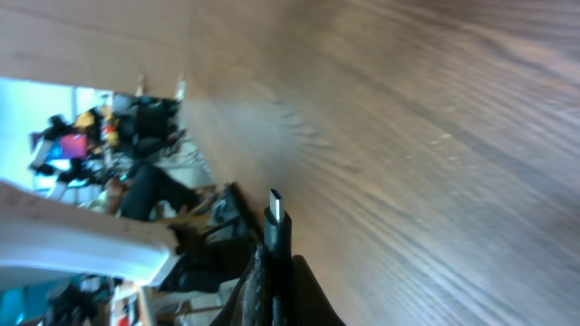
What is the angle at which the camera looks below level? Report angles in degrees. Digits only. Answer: 37
